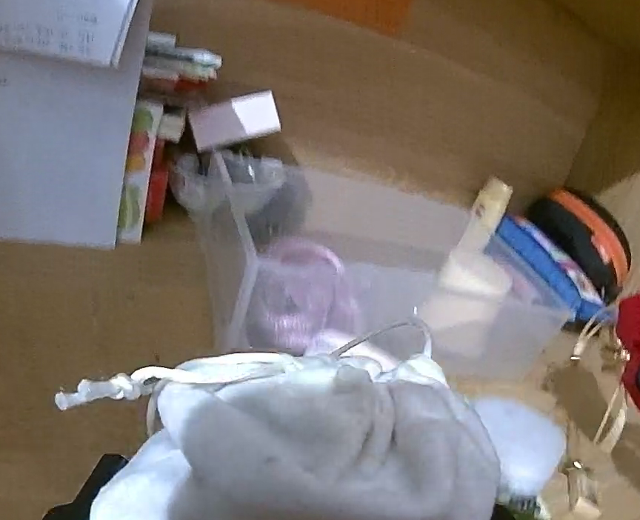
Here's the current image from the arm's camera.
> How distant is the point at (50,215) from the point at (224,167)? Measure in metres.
around 0.133 metres
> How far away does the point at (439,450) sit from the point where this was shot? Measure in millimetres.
around 76 millimetres
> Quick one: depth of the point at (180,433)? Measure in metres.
around 0.075 metres
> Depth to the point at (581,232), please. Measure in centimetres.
around 47.5 centimetres
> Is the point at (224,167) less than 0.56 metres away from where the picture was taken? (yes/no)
yes
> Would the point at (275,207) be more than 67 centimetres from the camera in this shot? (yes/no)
no
